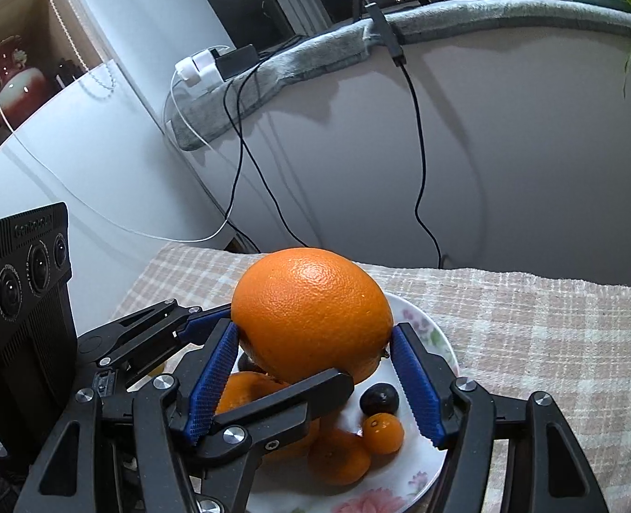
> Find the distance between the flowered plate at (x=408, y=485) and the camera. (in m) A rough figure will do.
approx. 0.11 m
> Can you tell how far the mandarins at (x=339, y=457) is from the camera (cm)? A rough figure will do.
approx. 13 cm
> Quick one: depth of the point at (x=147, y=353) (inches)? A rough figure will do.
approx. 5 in
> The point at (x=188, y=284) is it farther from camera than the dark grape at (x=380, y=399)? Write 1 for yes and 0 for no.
1
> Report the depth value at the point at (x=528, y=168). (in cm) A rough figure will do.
approx. 25 cm
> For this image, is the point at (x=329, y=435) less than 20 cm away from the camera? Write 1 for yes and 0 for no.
1
